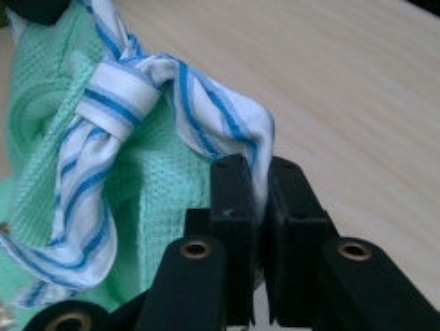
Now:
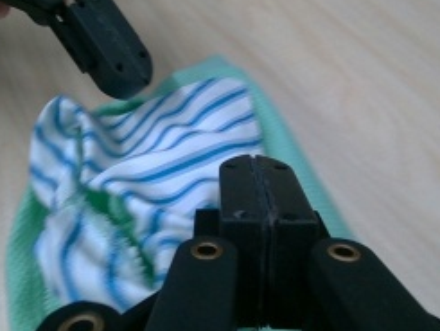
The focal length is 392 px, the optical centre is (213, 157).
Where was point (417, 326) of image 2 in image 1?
on the gripper
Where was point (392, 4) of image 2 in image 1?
hidden
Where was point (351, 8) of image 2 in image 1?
hidden
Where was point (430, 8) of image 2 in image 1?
hidden
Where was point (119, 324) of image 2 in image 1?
on the gripper
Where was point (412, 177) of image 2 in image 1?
out of view
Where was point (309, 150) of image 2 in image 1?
hidden
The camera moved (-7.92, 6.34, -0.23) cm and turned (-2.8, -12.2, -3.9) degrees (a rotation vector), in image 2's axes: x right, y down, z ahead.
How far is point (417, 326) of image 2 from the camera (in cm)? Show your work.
Same point in image 1: it moves with the camera, so can't triangulate
Estimated depth ≈ 5.2 cm
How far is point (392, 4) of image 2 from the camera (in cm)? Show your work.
Same point in image 1: hidden, so can't triangulate
Estimated depth ≈ 26.3 cm
